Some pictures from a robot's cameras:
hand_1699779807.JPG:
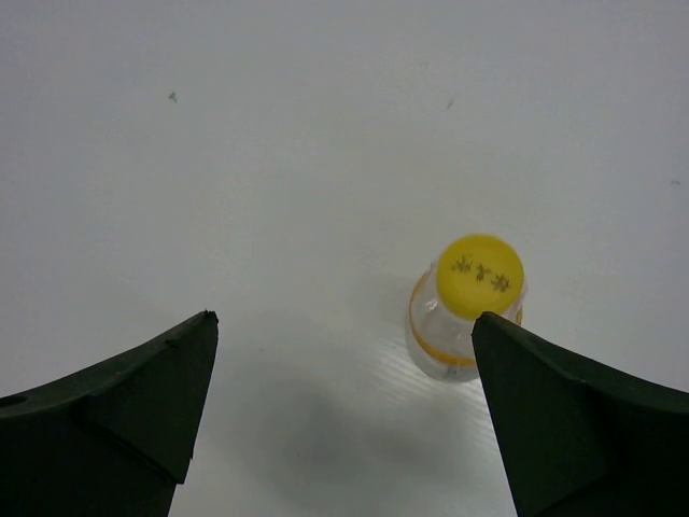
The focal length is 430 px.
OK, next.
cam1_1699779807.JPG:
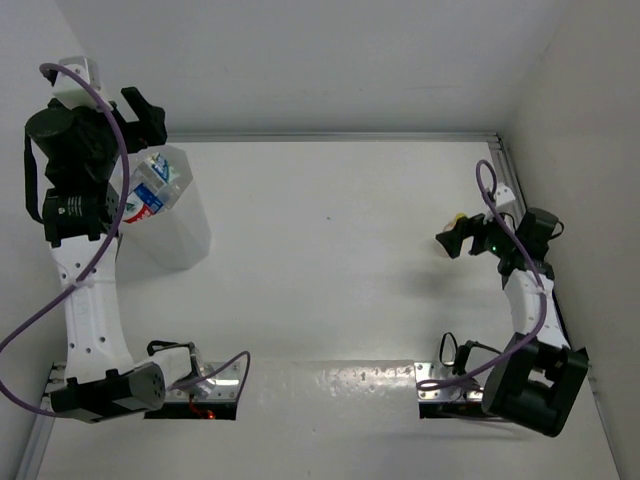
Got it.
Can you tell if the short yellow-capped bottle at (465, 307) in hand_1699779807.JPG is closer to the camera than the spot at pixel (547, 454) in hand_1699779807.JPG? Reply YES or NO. NO
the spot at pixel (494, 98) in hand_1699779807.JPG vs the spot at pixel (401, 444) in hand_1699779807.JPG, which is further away the spot at pixel (494, 98) in hand_1699779807.JPG
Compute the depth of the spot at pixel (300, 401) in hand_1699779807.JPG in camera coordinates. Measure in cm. 29.1 centimetres
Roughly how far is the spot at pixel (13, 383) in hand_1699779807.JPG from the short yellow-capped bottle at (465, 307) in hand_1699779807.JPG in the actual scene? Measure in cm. 36.4 centimetres
